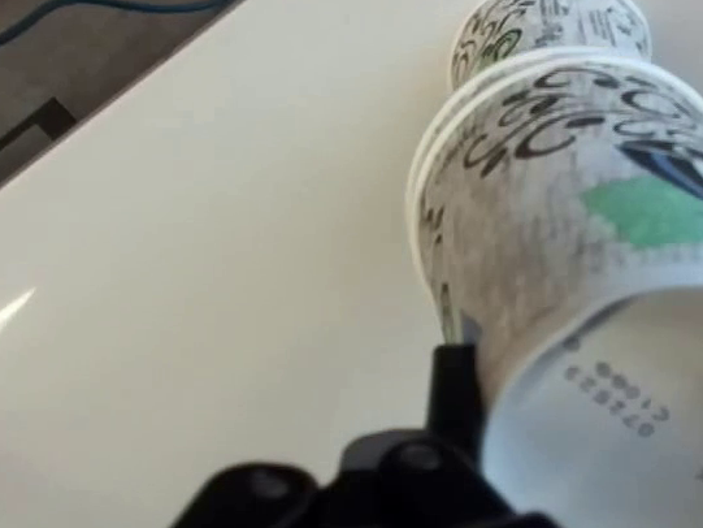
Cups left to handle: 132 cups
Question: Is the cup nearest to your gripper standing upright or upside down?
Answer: Upside down

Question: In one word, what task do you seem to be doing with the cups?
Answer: Stacking

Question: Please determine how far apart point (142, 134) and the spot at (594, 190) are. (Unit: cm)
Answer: 31.0

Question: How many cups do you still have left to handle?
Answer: 132 cups

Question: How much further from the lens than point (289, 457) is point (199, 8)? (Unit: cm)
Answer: 77.5

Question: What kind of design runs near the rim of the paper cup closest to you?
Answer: It has dark swirling, leafy vine-like shapes printed on it.

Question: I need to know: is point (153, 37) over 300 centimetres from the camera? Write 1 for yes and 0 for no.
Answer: 0

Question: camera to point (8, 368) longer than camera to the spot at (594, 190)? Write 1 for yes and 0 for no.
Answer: 1

